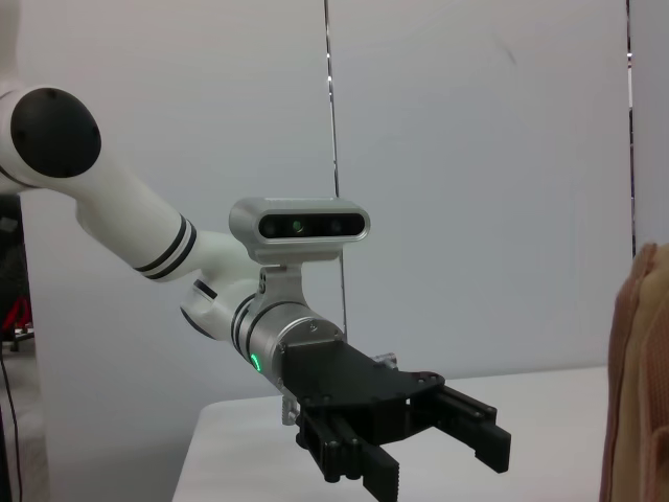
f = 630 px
Prompt: Please give distance of the surface at x=438, y=434 from the surface at x=271, y=147.
Response: approx. 16 inches

Prompt: What depth does the camera see the surface at x=271, y=147 at?
Response: approx. 32 inches

Prompt: Quick one: depth of the surface at x=438, y=434?
Response: approx. 26 inches

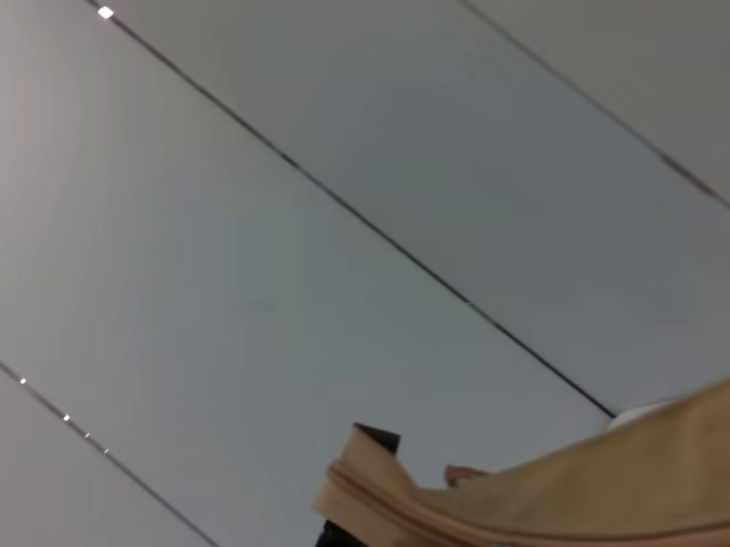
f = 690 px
Prompt: Please give distance of the surface at x=156, y=76 from the surface at x=554, y=124.
Response: approx. 22 inches

Prompt: What depth does the camera see the surface at x=186, y=276 at?
Response: approx. 32 inches

Prompt: Quick one: depth of the surface at x=554, y=124?
Response: approx. 22 inches

